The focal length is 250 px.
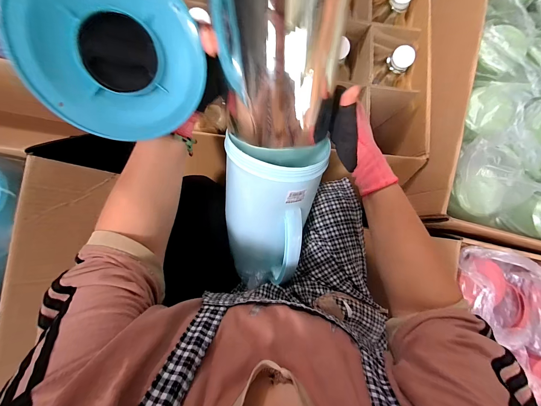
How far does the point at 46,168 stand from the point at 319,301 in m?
0.485

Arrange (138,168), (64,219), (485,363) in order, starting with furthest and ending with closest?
(64,219) > (138,168) > (485,363)

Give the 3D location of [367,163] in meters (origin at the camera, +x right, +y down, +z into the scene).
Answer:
(0.122, -0.050, 0.318)

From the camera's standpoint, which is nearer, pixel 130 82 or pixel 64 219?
pixel 130 82

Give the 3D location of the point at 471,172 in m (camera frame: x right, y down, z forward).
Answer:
(0.380, -0.057, 0.479)

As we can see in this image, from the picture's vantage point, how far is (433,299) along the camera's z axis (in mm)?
294

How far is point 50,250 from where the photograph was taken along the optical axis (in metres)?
0.417

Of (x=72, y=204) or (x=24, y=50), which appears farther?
(x=72, y=204)

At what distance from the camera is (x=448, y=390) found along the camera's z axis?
20.5 cm

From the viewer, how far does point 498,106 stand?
513 millimetres

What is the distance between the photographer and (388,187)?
1.057 ft

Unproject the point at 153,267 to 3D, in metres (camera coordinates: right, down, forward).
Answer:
(-0.138, 0.076, 0.299)

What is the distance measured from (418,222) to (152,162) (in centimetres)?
33.9

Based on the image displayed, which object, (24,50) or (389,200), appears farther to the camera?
(389,200)

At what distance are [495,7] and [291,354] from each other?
0.827m

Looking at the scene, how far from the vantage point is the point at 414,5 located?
0.628 m

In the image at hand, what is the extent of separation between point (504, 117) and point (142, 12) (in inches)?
25.52

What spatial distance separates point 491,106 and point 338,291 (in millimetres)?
489

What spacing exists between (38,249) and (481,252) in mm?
745

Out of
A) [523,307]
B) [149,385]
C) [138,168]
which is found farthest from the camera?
[523,307]

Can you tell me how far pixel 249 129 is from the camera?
313 millimetres

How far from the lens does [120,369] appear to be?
18.7cm

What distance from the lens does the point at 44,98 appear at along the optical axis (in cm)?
21.6
